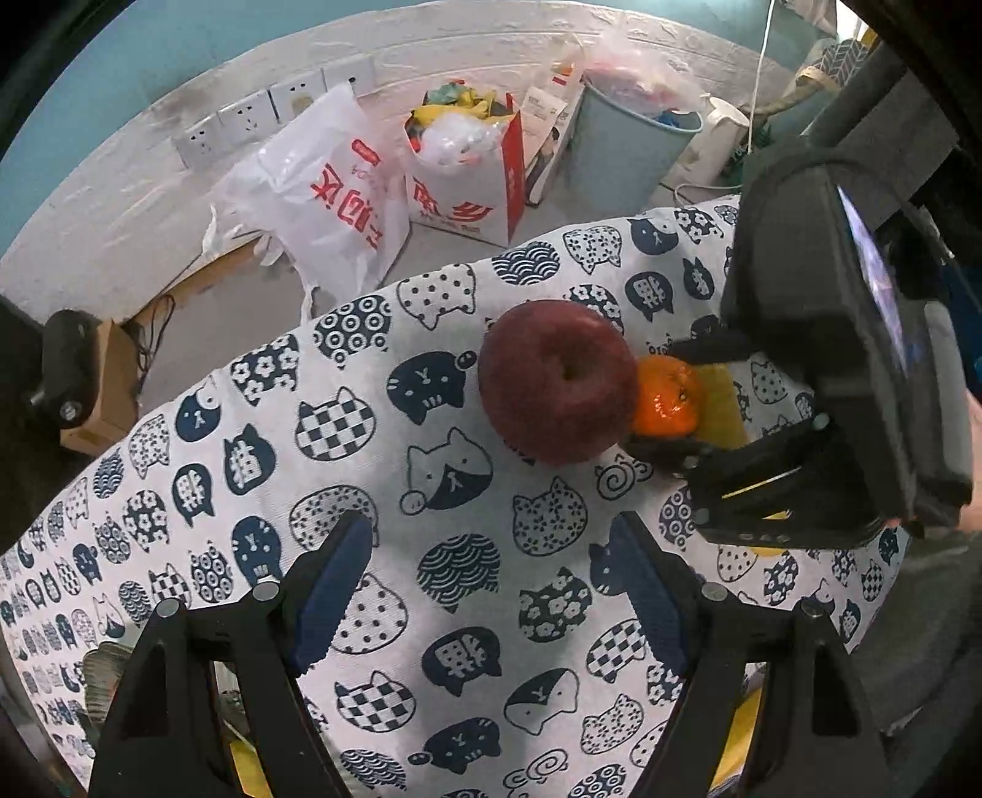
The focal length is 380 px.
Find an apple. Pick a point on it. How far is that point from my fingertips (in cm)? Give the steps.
Where the fingertips would meet: at (487, 512), depth ≈ 13.1 cm
Apple: at (556, 379), depth ≈ 14.0 cm
Ahead = object depth - fingertip depth = 14.0 - 13.1 = 0.9 cm
Right of the fingertips ≈ 2.6 cm
Down from the fingertips ≈ -4.8 cm
Distance = √(ahead² + right² + down²) = √(0.9² + 2.6² + (-4.8)²) = 5.5 cm
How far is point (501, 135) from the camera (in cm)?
40.7
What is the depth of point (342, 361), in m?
0.181
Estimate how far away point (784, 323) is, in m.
0.061
